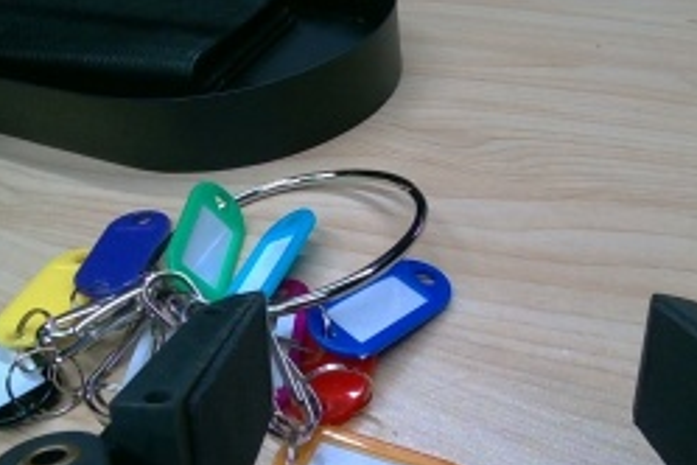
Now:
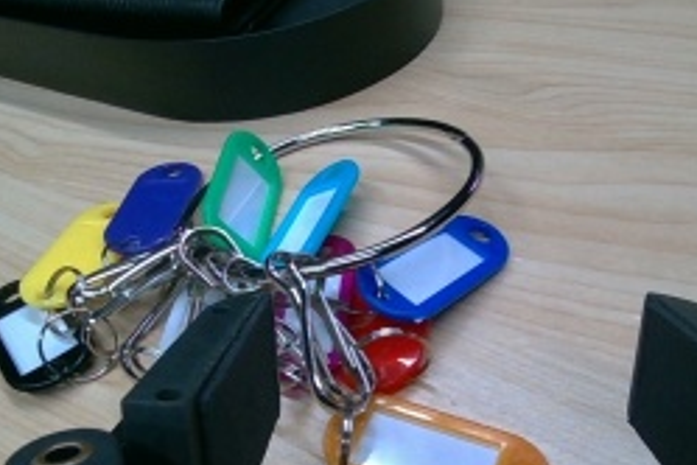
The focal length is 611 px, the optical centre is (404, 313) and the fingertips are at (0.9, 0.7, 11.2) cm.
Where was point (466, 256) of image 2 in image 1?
[411, 297]
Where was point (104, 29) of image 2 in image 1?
[83, 85]
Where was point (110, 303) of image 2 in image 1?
[77, 343]
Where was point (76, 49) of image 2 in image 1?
[55, 104]
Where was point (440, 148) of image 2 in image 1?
[393, 198]
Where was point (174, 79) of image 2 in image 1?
[149, 133]
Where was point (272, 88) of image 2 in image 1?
[241, 141]
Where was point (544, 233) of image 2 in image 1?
[485, 276]
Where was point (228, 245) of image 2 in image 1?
[188, 288]
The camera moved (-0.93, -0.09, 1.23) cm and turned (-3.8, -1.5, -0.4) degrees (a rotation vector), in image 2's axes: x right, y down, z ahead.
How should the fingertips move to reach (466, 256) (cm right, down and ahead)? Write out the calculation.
Match in image 1: (411, 297)
Lens distortion: small
With the camera's turn undone = (411, 297) rotated by (3.8, 1.5, 0.4) degrees = (427, 256)
Disparity in x = 427 - 466 = -39 px
Pixels from centre = 427 - 404 = 23 px
Depth = (focal length · move right - pixels from centre · move ahead) / disparity = (611 · (-0.93) - 23 · 1.23) / (-39) = (-568.23 - 28.29) / (-39) = -596.52 / (-39) = 15.3 cm
Right of the camera = (x - centre x) · depth / focal length = (466 - 404) · 15.3 / 611 = 1.6 cm
Down from the camera = (y - centre y) · depth / focal length = (256 - 313) · 15.3 / 611 = -1.4 cm
Offset = (right, down, depth) - fingertips = (1.6, -1.4, 15.3) - (0.9, 0.7, 11.2) = (0.7, -2.1, 4.1) cm
Is that point where the fingertips would close? no
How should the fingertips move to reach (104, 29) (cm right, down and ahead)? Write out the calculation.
Match in image 1: (83, 85)
Lens distortion: small, but the parallax is too slight for a reliable depth
Depth ≈ 25.6 cm
Right of the camera ≈ -12.7 cm
Down from the camera ≈ -12.0 cm
Offset = (right, down, depth) - fingertips = (-12.7, -12.0, 25.6) - (0.9, 0.7, 11.2) = (-13.6, -12.7, 14.4) cm
Is that point where the fingertips would close? no
